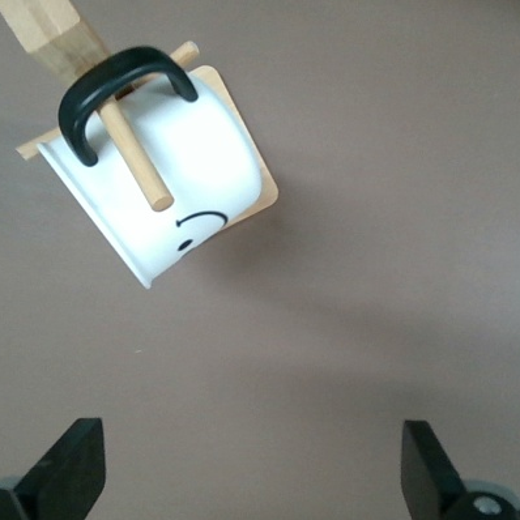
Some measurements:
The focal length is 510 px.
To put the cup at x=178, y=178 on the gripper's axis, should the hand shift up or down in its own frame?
It's up in the gripper's frame.
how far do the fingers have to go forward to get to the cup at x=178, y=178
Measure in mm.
Something like 93 millimeters.
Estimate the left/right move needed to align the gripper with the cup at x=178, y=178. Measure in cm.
About 4.2 centimeters to the left, I think.
